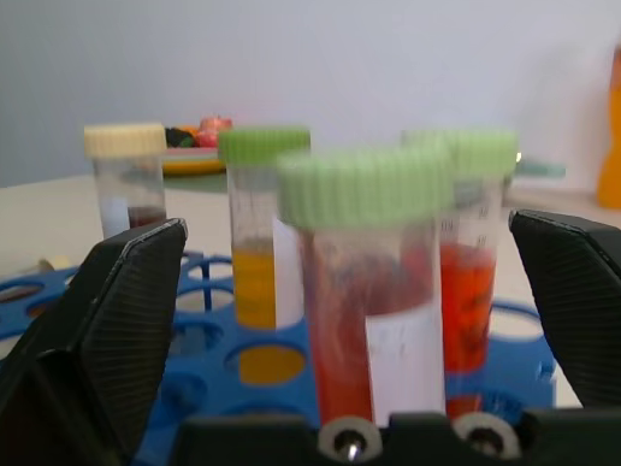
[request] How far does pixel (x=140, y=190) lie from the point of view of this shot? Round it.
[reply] 20 cm
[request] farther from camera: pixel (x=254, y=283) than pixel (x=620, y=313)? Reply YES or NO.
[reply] YES
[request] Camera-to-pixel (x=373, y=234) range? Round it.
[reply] 8 cm
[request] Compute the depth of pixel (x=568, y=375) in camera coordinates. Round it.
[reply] 8 cm
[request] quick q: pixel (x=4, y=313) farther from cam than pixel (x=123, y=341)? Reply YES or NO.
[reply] YES
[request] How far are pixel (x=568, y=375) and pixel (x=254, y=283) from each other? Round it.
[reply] 11 cm
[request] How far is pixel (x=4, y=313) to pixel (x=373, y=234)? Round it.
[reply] 18 cm
